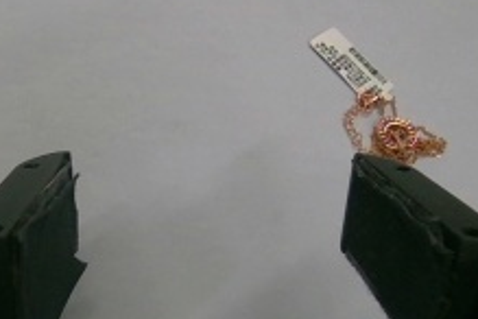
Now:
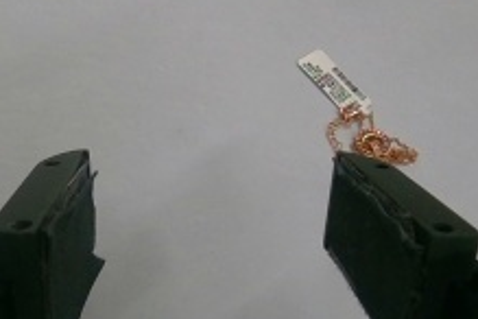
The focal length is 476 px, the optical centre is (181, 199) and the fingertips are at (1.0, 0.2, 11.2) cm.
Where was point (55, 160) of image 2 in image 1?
[35, 162]
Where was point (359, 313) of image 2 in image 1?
[380, 318]
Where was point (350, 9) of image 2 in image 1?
out of view
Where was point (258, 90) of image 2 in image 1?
[266, 75]
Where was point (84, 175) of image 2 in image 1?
[64, 178]
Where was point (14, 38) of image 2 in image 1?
out of view
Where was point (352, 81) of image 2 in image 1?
[371, 63]
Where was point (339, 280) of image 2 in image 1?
[358, 283]
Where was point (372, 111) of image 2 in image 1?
[393, 97]
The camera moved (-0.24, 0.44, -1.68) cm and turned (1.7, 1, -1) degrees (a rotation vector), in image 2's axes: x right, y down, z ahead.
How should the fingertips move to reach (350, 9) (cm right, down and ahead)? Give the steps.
In image 1: out of view, so can't triangulate
Depth by eye ≈ 20.4 cm
Right of the camera = (x − centre x) × depth ÷ focal length = (350 − 181) × 20.4 ÷ 476 = 7.2 cm
Down from the camera = (y − centre y) × depth ÷ focal length = (9 − 199) × 20.4 ÷ 476 = -8.1 cm
Offset = (right, down, depth) − fingertips = (7.2, -8.1, 20.4) − (1.0, 0.2, 11.2) = (6.2, -8.3, 9.2) cm
Would the fingertips close on that exact spot? no
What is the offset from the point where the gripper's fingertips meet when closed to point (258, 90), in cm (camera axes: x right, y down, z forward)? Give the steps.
In image 1: (266, 75)
Lens distortion: small
With the camera's turn undone = (266, 75) rotated by (-1.7, -1, 1) degrees = (259, 92)
Shift in y = 92 − 90 = 2 px, too small to triangulate
Depth by eye ≈ 17.3 cm
Right of the camera = (x − centre x) × depth ÷ focal length = (258 − 181) × 17.3 ÷ 476 = 2.8 cm
Down from the camera = (y − centre y) × depth ÷ focal length = (90 − 199) × 17.3 ÷ 476 = -4.0 cm
Offset = (right, down, depth) − fingertips = (2.8, -4.0, 17.3) − (1.0, 0.2, 11.2) = (1.8, -4.2, 6.1) cm
Would the fingertips close on that exact spot? no
